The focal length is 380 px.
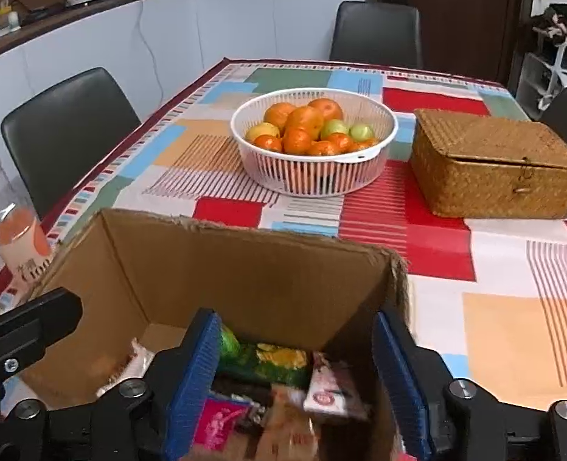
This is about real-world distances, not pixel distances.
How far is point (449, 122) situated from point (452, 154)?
0.109m

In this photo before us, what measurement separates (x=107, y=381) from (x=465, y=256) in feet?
1.374

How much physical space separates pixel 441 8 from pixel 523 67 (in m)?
0.624

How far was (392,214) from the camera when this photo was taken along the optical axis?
0.491 metres

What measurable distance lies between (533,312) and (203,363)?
397 mm

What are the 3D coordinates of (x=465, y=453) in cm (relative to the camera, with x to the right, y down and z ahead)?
(3.7, 4.7, 6.2)

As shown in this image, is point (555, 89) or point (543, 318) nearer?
point (543, 318)

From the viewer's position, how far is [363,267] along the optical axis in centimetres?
24.3

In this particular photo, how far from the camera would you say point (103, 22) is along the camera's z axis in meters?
1.121

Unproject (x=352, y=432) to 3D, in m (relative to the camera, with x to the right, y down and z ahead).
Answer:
(0.055, 0.165, 0.271)

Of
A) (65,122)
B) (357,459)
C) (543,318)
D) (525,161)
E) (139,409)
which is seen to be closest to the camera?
(139,409)

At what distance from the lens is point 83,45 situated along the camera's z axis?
1.062 m

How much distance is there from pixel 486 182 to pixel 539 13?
79.16 inches

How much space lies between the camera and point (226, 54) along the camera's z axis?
1896mm

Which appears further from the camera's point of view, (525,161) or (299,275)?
(525,161)

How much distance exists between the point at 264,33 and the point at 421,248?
173.4cm

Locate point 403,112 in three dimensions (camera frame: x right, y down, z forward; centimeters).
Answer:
(26.1, -25.6, 75.9)

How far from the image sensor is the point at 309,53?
5.942 ft

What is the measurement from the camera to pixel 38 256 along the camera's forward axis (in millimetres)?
358

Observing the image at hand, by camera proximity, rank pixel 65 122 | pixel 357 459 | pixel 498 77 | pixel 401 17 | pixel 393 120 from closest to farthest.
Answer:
pixel 357 459 < pixel 393 120 < pixel 65 122 < pixel 401 17 < pixel 498 77

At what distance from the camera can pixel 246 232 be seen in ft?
0.831

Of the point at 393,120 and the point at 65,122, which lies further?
the point at 65,122

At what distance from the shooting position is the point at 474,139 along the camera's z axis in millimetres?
463
